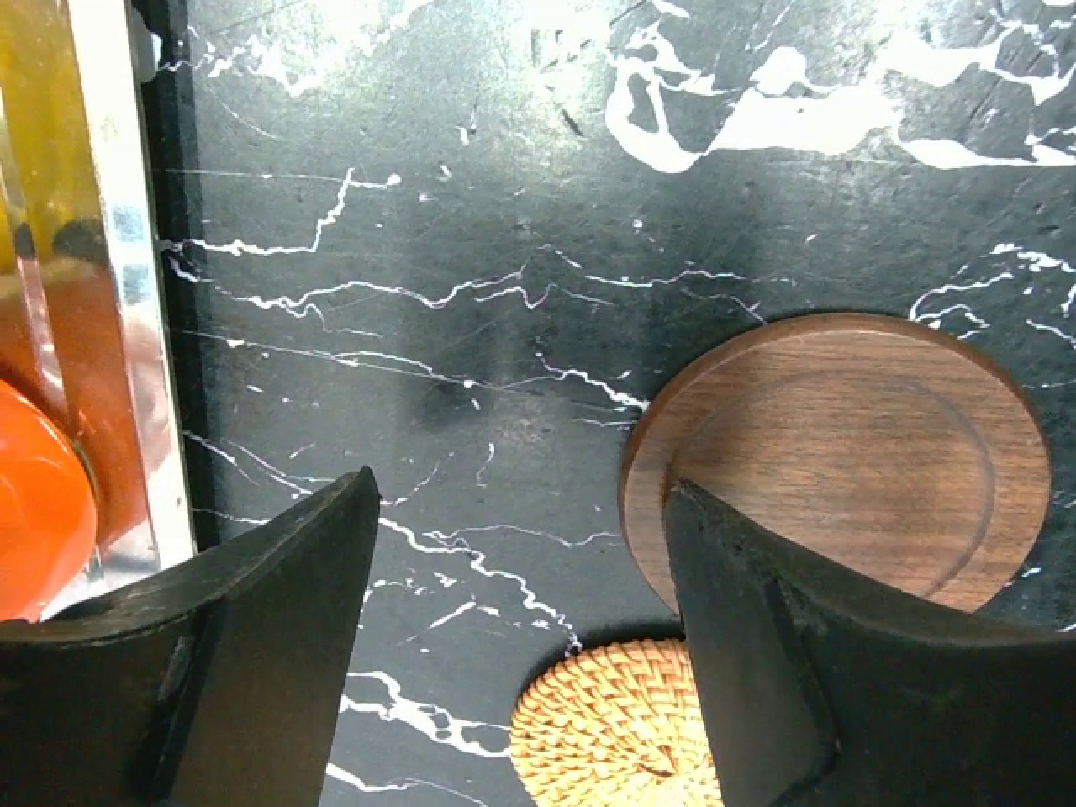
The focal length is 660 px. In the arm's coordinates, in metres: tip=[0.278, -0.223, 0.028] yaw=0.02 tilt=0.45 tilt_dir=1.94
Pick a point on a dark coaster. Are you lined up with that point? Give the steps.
Dark coaster: pixel (859, 454)
Going straight down, the gripper lands at: (528, 460)
Gap right in the image ≈ 0.072 m
Gap up in the image ≈ 0.013 m
Image right, in the arm's axes = (cos(yaw), sin(yaw)) = (cos(0.02), sin(0.02)) = (1.000, 0.020)
Image up, in the arm's axes = (-sin(yaw), cos(yaw)) = (-0.020, 1.000)
Move = gap right * image right + gap up * image up = 0.072 * (1.000, 0.020) + 0.013 * (-0.020, 1.000) = (0.072, 0.014) m
New position = tip + move = (0.278, -0.223) + (0.072, 0.014) = (0.350, -0.209) m
Distance to move = sqrt(0.072^2 + 0.014^2) = 0.073 m
Lined up (within 0.02 m)? 0.073 >= 0.02, so no
